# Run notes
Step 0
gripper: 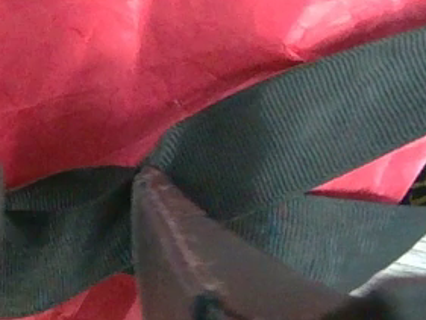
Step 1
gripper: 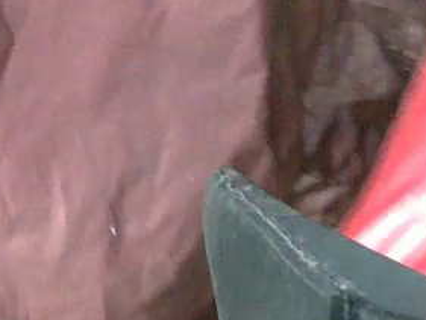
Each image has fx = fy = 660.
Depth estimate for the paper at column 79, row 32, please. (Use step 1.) about 28.3 cm
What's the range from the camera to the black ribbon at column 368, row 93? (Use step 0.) about 13.3 cm
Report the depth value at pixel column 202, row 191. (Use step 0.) about 14.1 cm
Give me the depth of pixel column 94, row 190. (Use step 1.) about 29.9 cm
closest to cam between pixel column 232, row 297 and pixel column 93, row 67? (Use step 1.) pixel column 232, row 297
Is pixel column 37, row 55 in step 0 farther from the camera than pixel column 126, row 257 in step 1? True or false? false
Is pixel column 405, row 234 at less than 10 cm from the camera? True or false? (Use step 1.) false
